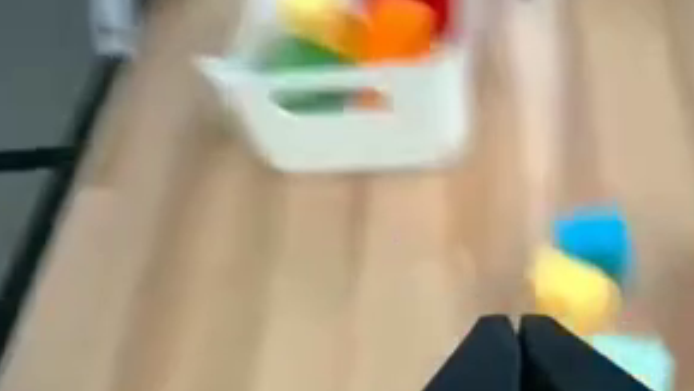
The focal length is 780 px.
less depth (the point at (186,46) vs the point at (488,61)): the point at (488,61)
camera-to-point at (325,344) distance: 38 cm
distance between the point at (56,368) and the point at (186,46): 25 cm
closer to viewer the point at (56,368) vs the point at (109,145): the point at (56,368)
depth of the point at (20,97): 195 cm
